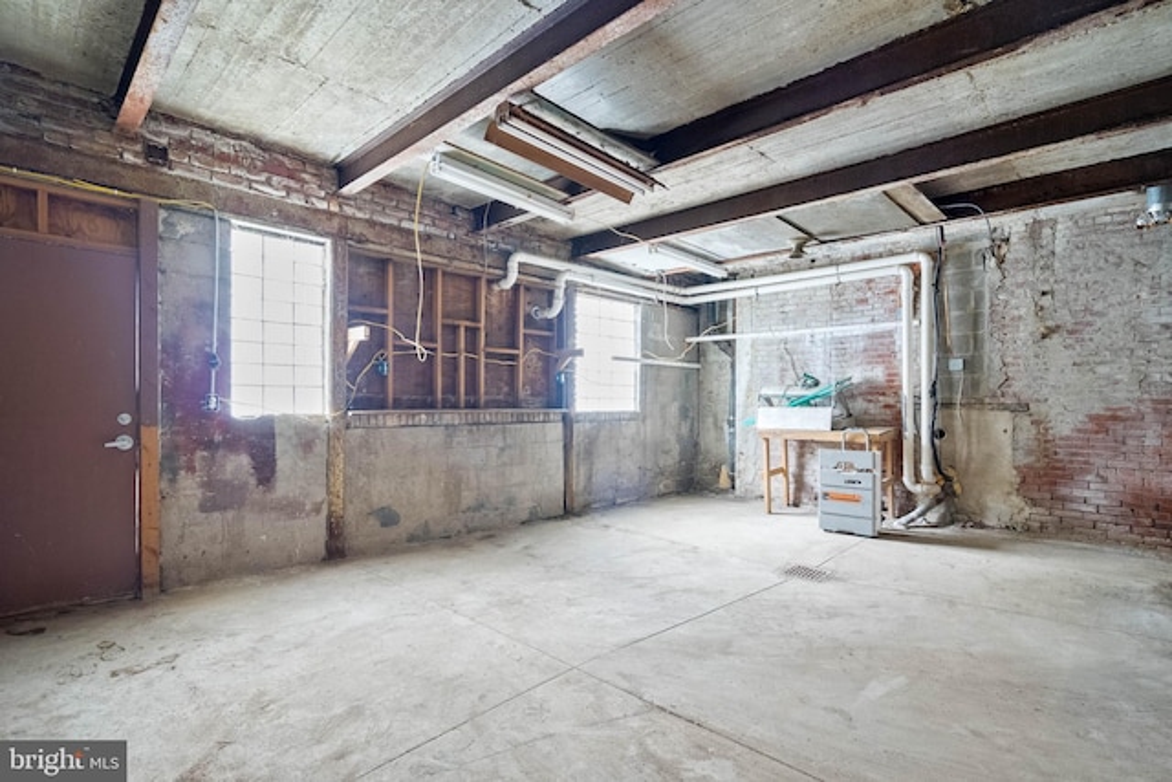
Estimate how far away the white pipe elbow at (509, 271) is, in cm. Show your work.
Opposite edges: (519, 251), (500, 290)
True span ≈ 42.1 cm
Span in the image = √((519 - 500)² + (290 - 251)²) = 43 px
Focal length ≈ 560 px
Depth = focal length × true span / span in the image = 560 × 42.1 / 43 = 548.3 cm
